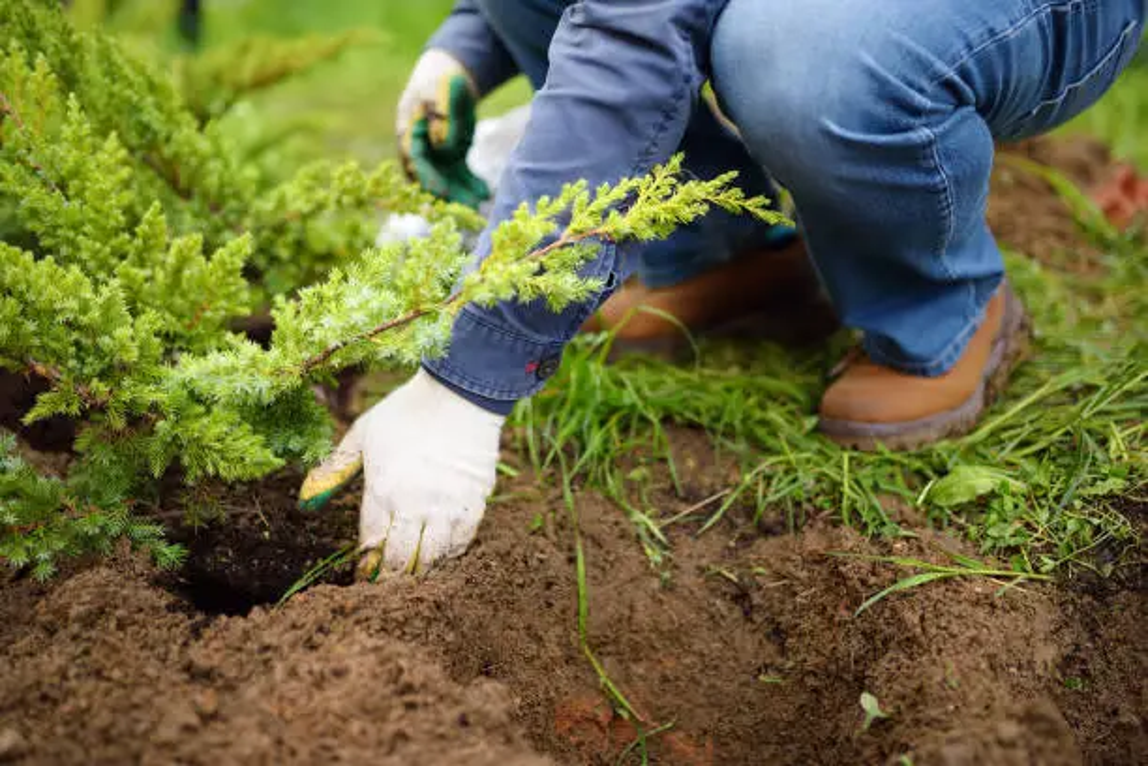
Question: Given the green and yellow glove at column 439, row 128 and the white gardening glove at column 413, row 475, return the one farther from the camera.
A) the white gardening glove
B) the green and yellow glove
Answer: B

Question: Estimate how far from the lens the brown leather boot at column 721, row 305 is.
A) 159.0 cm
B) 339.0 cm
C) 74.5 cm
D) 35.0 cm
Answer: A

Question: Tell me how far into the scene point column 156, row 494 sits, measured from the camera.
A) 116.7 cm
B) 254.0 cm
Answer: A

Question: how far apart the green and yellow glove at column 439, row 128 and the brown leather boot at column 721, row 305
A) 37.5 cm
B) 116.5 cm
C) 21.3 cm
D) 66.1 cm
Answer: A

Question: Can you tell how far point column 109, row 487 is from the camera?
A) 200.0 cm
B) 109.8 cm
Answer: B

